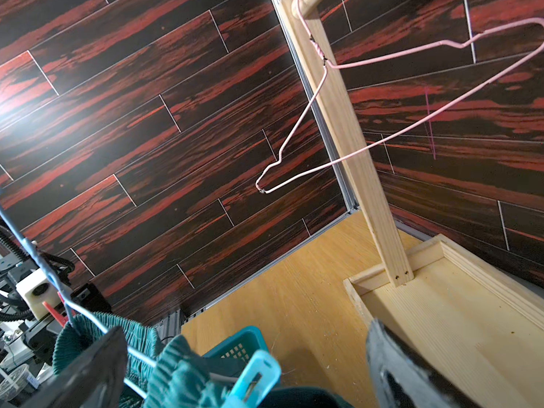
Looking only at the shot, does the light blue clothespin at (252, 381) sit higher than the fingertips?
No.
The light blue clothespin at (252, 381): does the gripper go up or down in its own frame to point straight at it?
It's down.
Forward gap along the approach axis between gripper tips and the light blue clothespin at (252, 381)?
It's 0.6 cm.
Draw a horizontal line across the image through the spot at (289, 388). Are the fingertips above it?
Yes.
